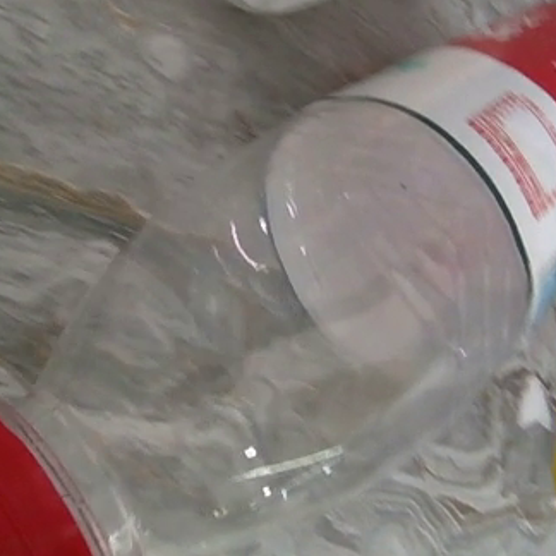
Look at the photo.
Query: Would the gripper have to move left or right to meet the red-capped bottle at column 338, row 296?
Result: right
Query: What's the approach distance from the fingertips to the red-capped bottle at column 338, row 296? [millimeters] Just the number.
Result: 26
